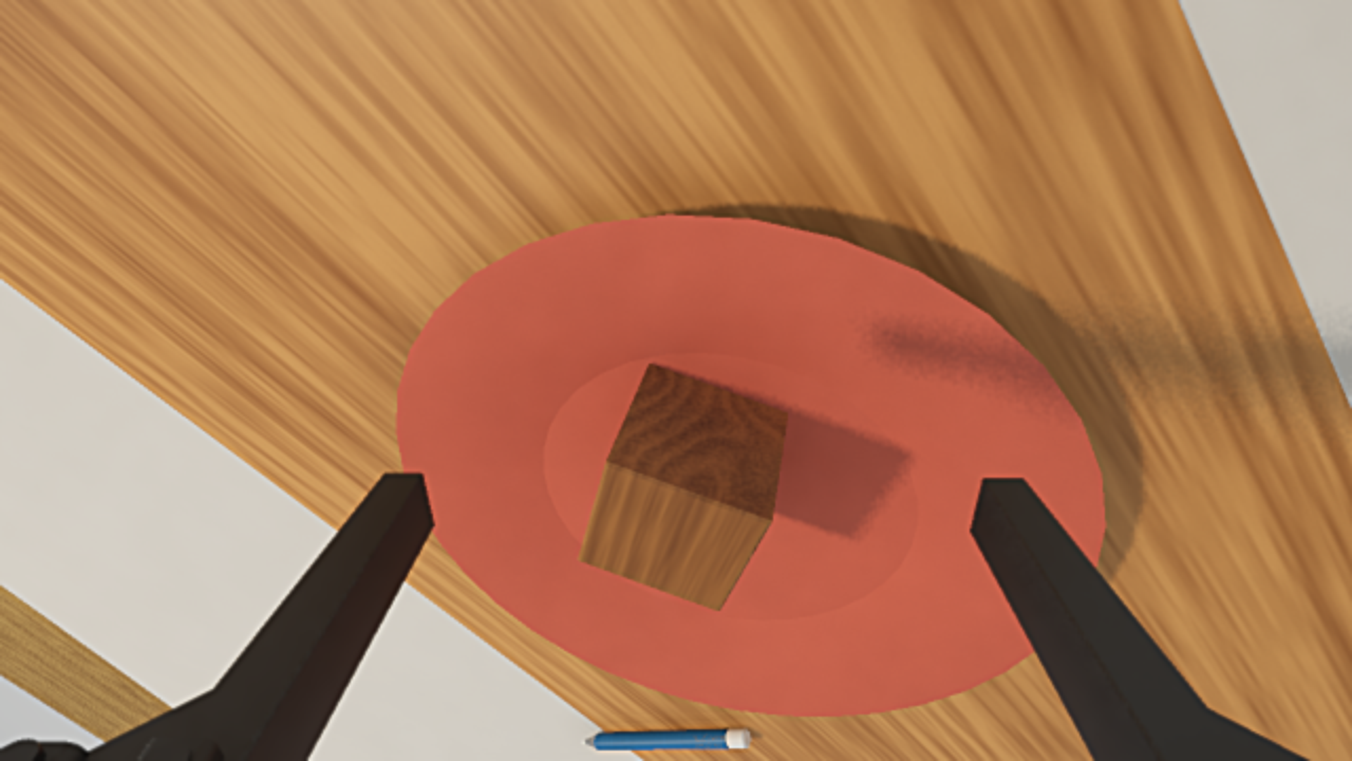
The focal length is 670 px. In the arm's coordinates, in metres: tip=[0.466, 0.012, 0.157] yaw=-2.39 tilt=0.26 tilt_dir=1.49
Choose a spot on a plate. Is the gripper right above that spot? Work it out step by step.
Plate: pixel (854, 474)
Going straight down, the gripper lands at: (759, 273)
Offset right in the image ~ 0.035 m
Offset up in the image ~ -0.077 m
Image right, in the arm's axes = (cos(yaw), sin(yaw)) = (cos(-2.39), sin(-2.39)) = (-0.731, -0.683)
Image up, in the arm's axes = (-sin(yaw), cos(yaw)) = (0.683, -0.731)
Move = offset right * image right + offset up * image up = 0.035 * (-0.731, -0.683) + (-0.077) * (0.683, -0.731) = (-0.078, 0.032) m
Goal = tip + move = (0.466, 0.012) + (-0.078, 0.032) = (0.388, 0.044) m
Length of the move = sqrt((-0.078)**2 + 0.032**2) = 0.084 m
Lined up (within 0.02 m)? 0.084 >= 0.02, so no
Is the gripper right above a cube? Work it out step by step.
Cube: pixel (687, 489)
Going straight down, the gripper lands at: (759, 273)
Offset right in the image ~ -0.012 m
Offset up in the image ~ -0.046 m
Image right, in the arm's axes = (cos(yaw), sin(yaw)) = (cos(-2.39), sin(-2.39)) = (-0.731, -0.683)
Image up, in the arm's axes = (-sin(yaw), cos(yaw)) = (0.683, -0.731)
Move = offset right * image right + offset up * image up = -0.012 * (-0.731, -0.683) + (-0.046) * (0.683, -0.731) = (-0.023, 0.042) m
Goal = tip + move = (0.466, 0.012) + (-0.023, 0.042) = (0.443, 0.054) m
Length of the move = sqrt((-0.023)**2 + 0.042**2) = 0.048 m
Lined up (within 0.02 m)? 0.048 >= 0.02, so no
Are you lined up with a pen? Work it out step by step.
Pen: pixel (670, 740)
Going straight down, the gripper lands at: (759, 273)
Offset right in the image ~ -0.031 m
Offset up in the image ~ -0.293 m
Image right, in the arm's axes = (cos(yaw), sin(yaw)) = (cos(-2.39), sin(-2.39)) = (-0.731, -0.683)
Image up, in the arm's axes = (-sin(yaw), cos(yaw)) = (0.683, -0.731)
Move = offset right * image right + offset up * image up = -0.031 * (-0.731, -0.683) + (-0.293) * (0.683, -0.731) = (-0.177, 0.235) m
Goal = tip + move = (0.466, 0.012) + (-0.177, 0.235) = (0.289, 0.247) m
Length of the move = sqrt((-0.177)**2 + 0.235**2) = 0.294 m
Lined up (within 0.02 m)? 0.294 >= 0.02, so no
